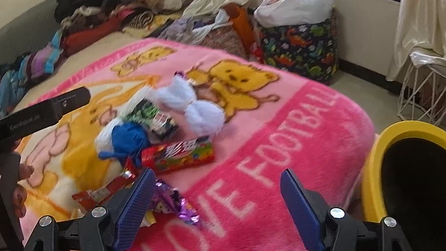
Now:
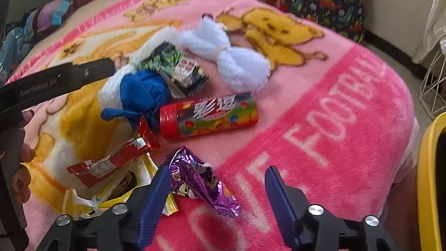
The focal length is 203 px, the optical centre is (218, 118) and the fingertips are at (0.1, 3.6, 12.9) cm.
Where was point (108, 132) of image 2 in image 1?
[104, 169]
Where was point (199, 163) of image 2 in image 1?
[169, 188]
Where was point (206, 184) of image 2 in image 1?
[175, 202]
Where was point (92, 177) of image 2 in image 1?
[93, 201]
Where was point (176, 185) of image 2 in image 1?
[154, 204]
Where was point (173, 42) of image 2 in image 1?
[150, 99]
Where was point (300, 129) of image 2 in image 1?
[250, 160]
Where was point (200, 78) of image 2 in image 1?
[172, 127]
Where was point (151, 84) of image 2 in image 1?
[135, 133]
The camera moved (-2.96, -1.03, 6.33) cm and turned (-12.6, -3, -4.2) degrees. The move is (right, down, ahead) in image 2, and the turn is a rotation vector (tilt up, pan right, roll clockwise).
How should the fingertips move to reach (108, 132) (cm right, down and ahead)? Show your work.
Same point in image 1: (104, 169)
Lens distortion: too large to triangulate
Estimated depth ≈ 19.9 cm
Right of the camera ≈ -12.0 cm
Down from the camera ≈ 1.4 cm
Offset = (right, down, depth) − fingertips = (-12.0, 1.4, 19.9) − (0.1, 3.6, 12.9) = (-12.1, -2.2, 7.0) cm
Is that point where the fingertips would close? no
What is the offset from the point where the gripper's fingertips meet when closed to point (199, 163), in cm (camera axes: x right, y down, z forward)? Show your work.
Same point in image 1: (169, 188)
Lens distortion: too large to triangulate
Estimated depth ≈ 15.0 cm
Right of the camera = (x − centre x) × depth / focal length = (199 − 218) × 15.0 / 203 = -1.4 cm
Down from the camera = (y − centre y) × depth / focal length = (163 − 118) × 15.0 / 203 = 3.3 cm
Offset = (right, down, depth) − fingertips = (-1.4, 3.3, 15.0) − (0.1, 3.6, 12.9) = (-1.5, -0.3, 2.1) cm
Is that point where the fingertips would close? no
